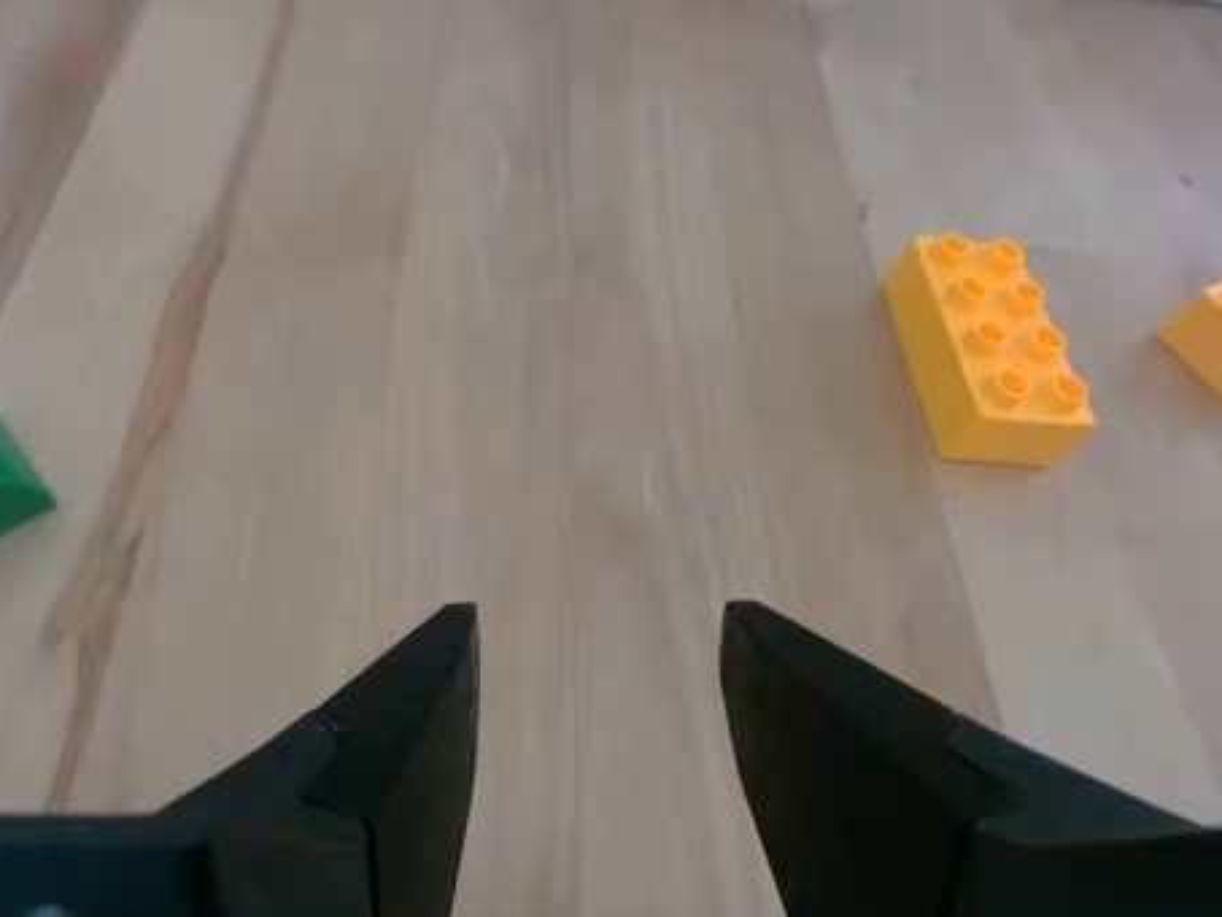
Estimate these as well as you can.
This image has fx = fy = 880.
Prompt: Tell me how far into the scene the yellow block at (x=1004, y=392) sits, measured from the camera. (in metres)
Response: 0.197

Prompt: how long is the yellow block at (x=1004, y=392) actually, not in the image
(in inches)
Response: 2.5

